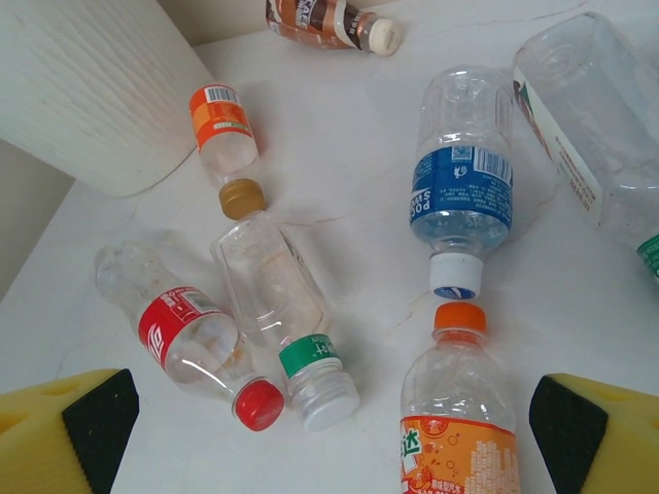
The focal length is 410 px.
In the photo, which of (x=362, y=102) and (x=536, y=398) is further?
(x=362, y=102)

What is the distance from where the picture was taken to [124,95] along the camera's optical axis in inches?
16.06

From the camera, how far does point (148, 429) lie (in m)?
0.337

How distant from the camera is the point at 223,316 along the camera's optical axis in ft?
1.015

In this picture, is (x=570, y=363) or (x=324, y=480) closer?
(x=570, y=363)

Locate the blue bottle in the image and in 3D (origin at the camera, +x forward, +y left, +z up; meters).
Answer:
[461, 185], at (0.241, -0.080, 0.037)

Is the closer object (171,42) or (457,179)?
(457,179)

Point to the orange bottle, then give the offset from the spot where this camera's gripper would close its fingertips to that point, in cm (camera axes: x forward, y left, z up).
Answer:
(458, 437), offset (9.8, -6.2, -5.8)

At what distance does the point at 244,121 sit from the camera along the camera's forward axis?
413 millimetres

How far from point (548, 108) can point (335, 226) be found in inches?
6.99

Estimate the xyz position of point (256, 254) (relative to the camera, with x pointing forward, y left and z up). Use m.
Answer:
(0.305, 0.053, -0.006)

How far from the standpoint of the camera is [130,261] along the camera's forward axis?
0.361 m

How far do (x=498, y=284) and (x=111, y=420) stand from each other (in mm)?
241

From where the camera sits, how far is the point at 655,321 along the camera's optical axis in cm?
22.1

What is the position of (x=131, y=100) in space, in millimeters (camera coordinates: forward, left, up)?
(416, 203, 152)

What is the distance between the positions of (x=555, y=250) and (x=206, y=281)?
0.293 m

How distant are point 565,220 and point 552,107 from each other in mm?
74

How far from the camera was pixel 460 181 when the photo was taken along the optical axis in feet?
0.794

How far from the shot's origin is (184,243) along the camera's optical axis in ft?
1.394
